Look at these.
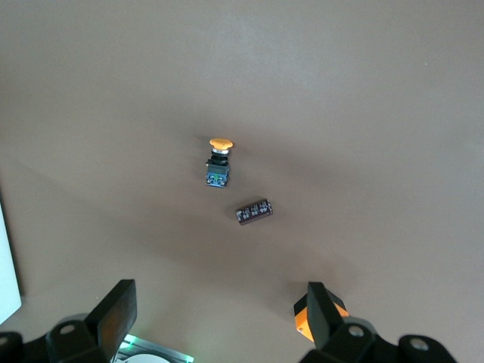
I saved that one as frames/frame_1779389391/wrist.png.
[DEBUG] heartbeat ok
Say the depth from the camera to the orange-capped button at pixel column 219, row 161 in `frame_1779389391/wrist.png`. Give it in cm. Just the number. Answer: 49.4
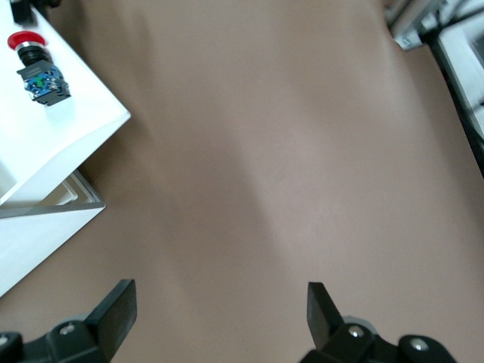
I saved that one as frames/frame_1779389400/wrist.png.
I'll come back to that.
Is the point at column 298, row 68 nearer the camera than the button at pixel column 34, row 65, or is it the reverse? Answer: button at pixel column 34, row 65
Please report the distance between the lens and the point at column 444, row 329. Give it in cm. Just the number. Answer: 46.2
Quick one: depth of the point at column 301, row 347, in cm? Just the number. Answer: 47.8
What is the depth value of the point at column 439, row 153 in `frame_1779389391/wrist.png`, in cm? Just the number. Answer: 49.5
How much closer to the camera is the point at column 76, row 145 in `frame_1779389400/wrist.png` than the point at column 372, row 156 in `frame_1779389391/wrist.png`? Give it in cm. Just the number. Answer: 18.3
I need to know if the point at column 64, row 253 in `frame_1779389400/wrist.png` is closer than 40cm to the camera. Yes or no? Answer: no
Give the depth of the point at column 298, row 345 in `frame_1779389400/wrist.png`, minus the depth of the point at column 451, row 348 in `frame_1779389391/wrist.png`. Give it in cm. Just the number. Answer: -13.3
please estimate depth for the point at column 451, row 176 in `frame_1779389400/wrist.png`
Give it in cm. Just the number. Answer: 46.6
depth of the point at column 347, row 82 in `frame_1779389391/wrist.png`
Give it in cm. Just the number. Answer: 47.0
